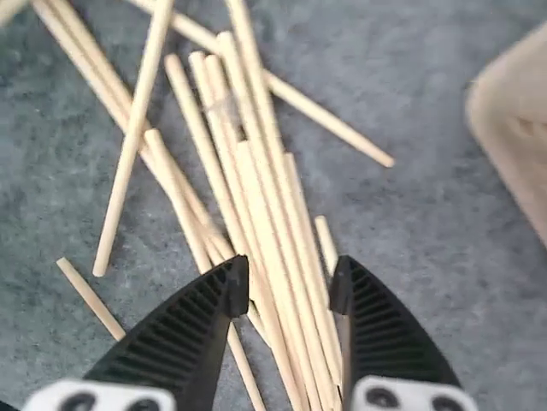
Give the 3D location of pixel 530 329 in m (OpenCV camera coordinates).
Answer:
(0.130, 0.064, 0.202)

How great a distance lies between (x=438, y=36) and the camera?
15.3cm

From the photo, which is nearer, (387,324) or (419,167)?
(387,324)

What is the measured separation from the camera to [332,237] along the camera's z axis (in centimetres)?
18.2

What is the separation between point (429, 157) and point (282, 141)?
65 millimetres

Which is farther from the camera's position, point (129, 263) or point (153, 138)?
point (129, 263)

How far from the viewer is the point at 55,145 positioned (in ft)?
0.542

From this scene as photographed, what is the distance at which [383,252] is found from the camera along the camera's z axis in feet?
0.607

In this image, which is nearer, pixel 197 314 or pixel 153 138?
pixel 197 314

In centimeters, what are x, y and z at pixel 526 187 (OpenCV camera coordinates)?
(10.5, -0.8, 16.7)

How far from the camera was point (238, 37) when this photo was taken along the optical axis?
15.2 centimetres

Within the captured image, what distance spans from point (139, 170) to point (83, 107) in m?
0.033

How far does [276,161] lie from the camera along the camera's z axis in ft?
0.529

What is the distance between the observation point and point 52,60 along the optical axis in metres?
0.154

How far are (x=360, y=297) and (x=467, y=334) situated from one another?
0.422 feet

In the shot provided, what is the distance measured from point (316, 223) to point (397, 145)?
4.9 cm

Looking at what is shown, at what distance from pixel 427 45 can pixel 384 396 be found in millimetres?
134

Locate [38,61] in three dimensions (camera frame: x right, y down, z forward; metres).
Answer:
(-0.097, -0.058, 0.154)

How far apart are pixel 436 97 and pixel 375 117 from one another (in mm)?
26

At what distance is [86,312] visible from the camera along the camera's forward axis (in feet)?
0.641

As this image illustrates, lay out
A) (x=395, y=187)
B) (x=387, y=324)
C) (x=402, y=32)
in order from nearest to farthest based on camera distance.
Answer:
(x=387, y=324), (x=402, y=32), (x=395, y=187)

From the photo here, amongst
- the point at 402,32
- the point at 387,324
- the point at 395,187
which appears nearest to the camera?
the point at 387,324

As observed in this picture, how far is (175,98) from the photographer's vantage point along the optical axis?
0.159m
